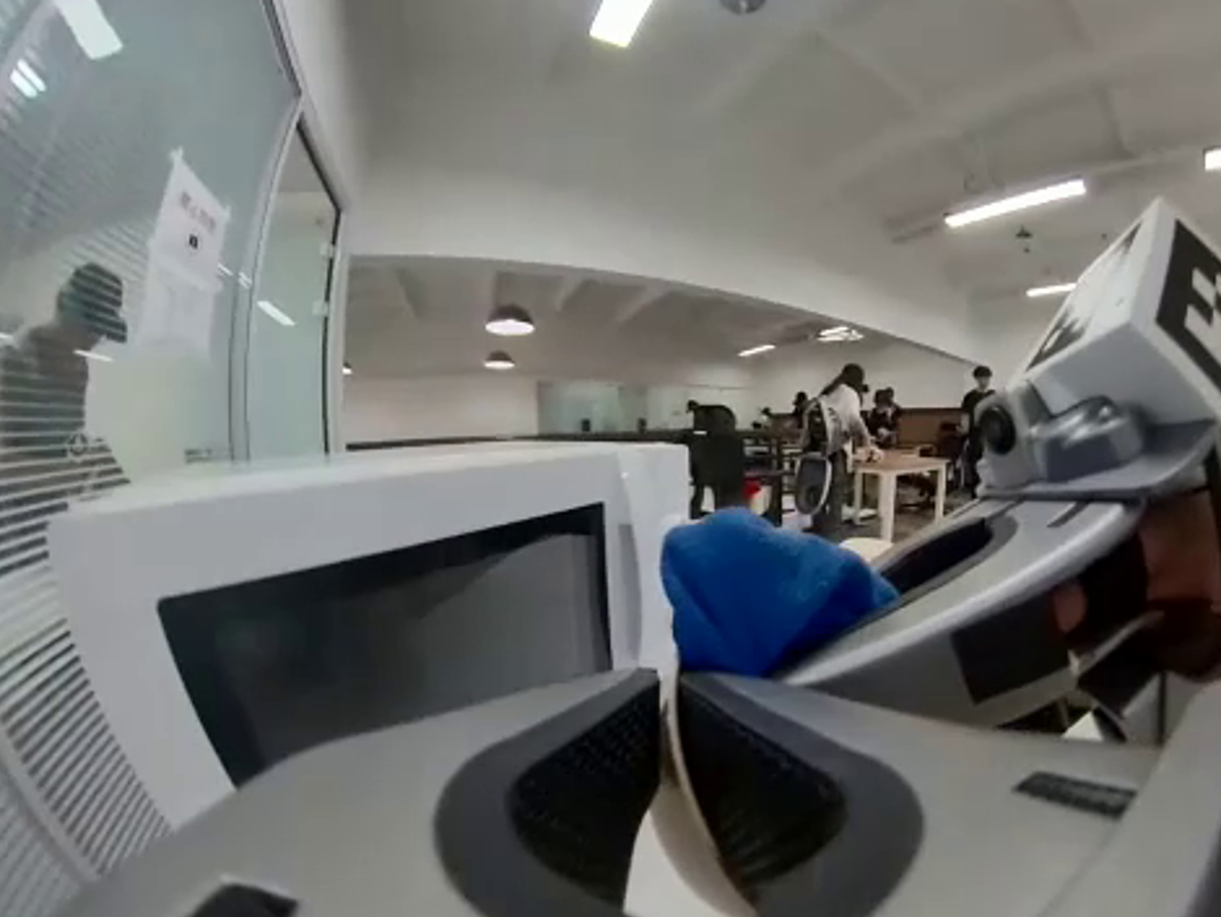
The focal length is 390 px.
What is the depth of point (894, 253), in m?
3.705
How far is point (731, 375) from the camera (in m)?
4.720
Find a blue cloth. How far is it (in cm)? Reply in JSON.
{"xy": [754, 590], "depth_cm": 9.8}
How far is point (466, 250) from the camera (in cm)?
203.3
